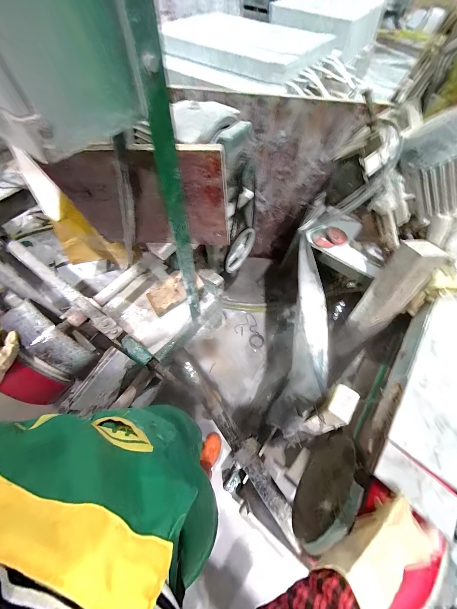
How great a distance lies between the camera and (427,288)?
2.069ft

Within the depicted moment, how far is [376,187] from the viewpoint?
542mm

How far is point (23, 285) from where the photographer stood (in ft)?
3.068

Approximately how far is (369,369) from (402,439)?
447mm

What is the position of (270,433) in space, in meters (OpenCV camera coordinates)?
(0.169, 0.520, 0.896)

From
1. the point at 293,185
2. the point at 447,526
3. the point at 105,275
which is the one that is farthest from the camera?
the point at 105,275

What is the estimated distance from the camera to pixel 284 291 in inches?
56.75

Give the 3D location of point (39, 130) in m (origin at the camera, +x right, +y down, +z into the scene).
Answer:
(-0.203, -0.188, 0.238)

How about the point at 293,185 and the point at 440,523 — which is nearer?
the point at 440,523

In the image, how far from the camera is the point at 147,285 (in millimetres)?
1000

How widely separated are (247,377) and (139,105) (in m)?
1.193

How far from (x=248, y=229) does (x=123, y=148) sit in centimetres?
54.5

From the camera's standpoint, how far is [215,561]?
907 millimetres

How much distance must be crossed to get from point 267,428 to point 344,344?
0.468 m

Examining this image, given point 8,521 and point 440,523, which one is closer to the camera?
point 8,521

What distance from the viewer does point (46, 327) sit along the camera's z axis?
57.6cm

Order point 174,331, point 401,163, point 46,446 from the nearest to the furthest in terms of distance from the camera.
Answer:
1. point 46,446
2. point 401,163
3. point 174,331

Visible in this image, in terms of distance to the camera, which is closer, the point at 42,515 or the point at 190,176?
the point at 42,515

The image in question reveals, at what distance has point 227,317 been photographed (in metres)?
1.429

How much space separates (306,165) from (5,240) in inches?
52.63

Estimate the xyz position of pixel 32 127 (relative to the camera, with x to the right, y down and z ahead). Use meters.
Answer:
(-0.206, -0.186, 0.233)

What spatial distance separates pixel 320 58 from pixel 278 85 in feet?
0.946

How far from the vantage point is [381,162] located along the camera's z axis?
22.32 inches
